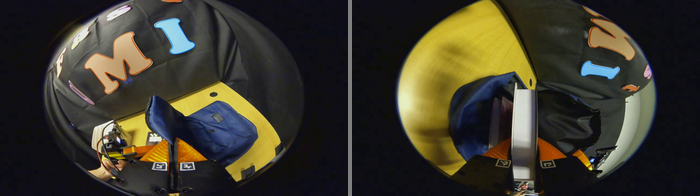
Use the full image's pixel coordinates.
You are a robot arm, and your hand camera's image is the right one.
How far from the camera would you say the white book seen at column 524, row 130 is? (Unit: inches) Maybe 4 inches.
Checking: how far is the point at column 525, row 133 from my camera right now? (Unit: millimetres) The camera is 94 millimetres from the point at column 525, row 133.
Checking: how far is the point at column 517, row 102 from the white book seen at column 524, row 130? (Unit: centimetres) approx 4 centimetres
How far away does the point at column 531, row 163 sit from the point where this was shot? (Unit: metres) I'd estimate 0.08 metres.
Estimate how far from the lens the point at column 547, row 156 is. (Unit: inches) Approximately 3 inches.
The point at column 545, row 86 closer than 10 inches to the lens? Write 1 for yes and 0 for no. 0
